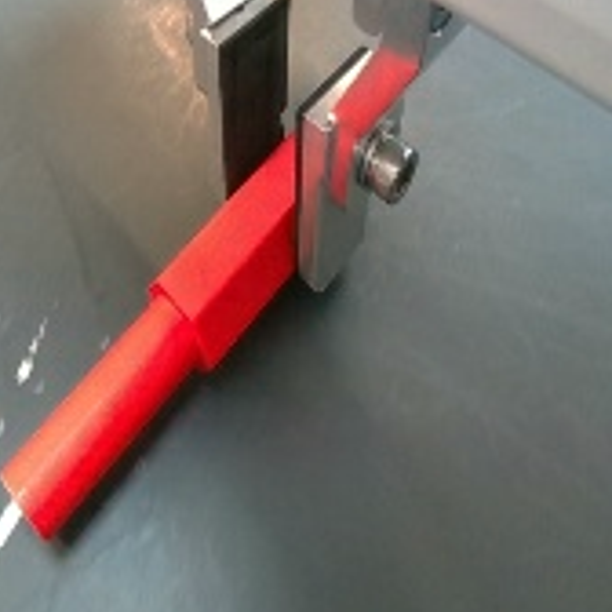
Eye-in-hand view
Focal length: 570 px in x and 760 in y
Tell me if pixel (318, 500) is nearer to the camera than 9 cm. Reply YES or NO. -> NO.
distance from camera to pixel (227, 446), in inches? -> 5.3 in.
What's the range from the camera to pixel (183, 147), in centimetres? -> 17.0 cm.
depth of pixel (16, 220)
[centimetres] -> 15.5 cm.
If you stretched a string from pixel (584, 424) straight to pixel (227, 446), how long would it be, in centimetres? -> 8.8 cm.
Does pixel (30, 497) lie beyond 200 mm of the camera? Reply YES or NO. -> NO.
